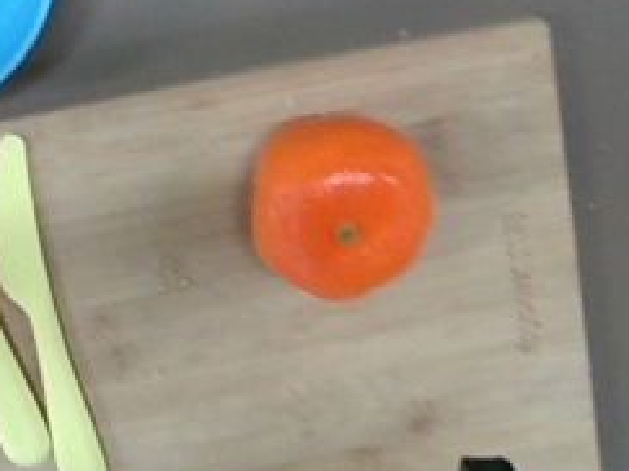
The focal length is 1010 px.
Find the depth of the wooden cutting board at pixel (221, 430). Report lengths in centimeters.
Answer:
46.4
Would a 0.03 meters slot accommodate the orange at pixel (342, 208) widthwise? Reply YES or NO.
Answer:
NO
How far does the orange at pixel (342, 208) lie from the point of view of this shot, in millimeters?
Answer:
386
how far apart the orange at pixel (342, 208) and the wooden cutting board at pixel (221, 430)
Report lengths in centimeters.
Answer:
14.4
